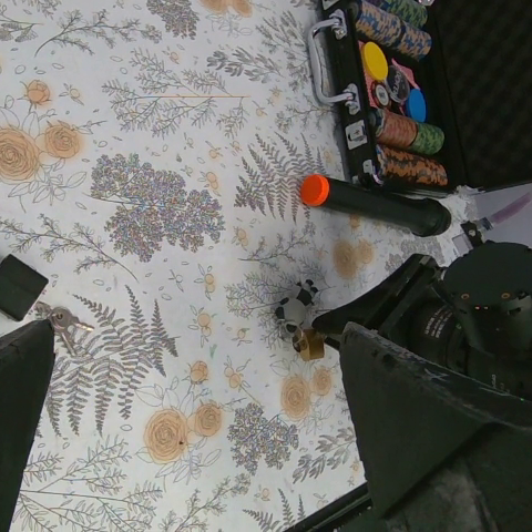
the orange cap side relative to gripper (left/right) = right
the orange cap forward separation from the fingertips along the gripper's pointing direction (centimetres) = 30
